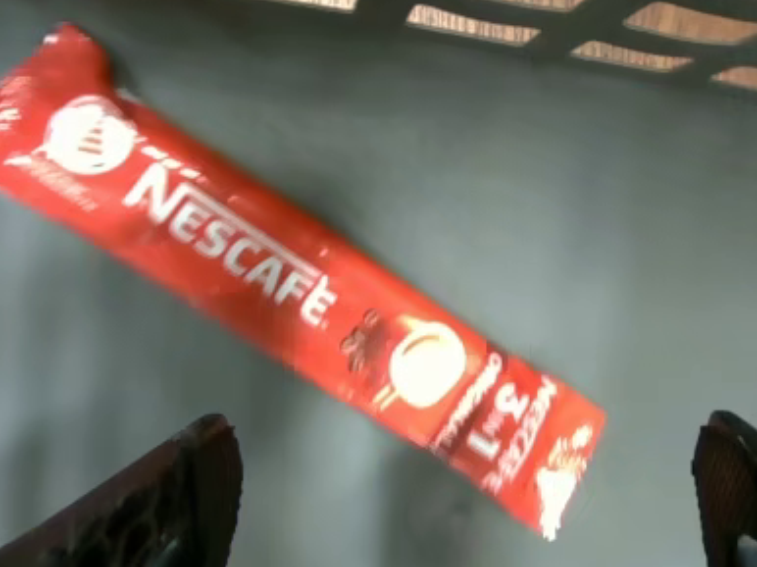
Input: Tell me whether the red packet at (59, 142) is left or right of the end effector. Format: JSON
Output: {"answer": "left"}
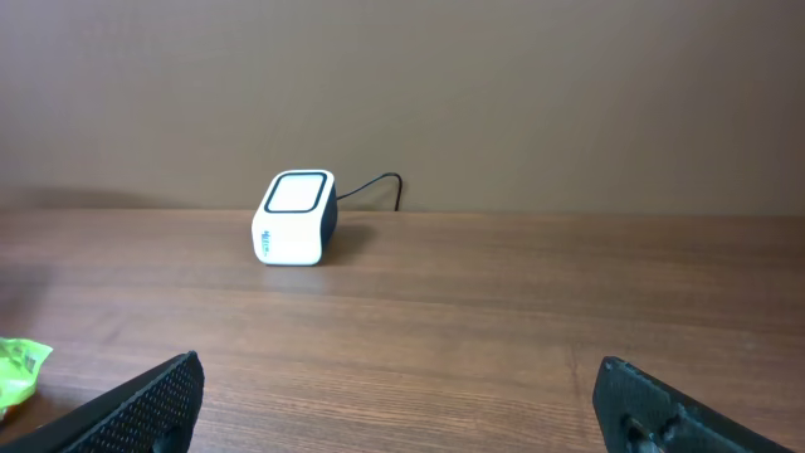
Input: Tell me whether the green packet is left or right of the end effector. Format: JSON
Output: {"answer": "left"}
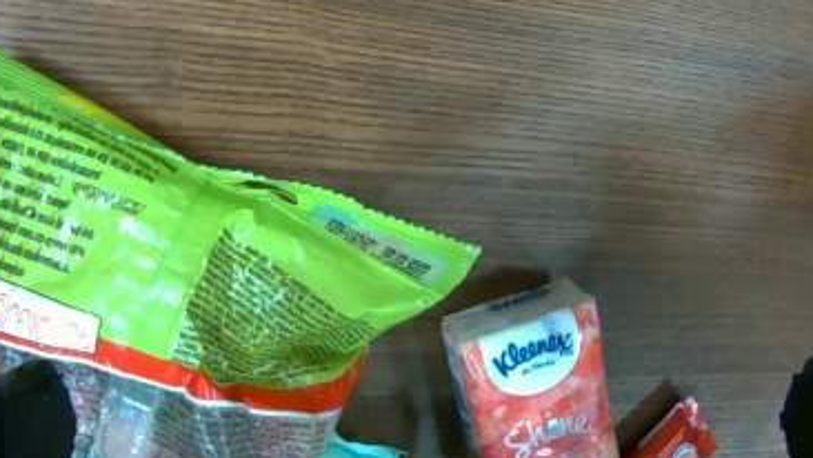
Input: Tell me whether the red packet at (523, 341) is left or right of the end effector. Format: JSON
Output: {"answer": "right"}
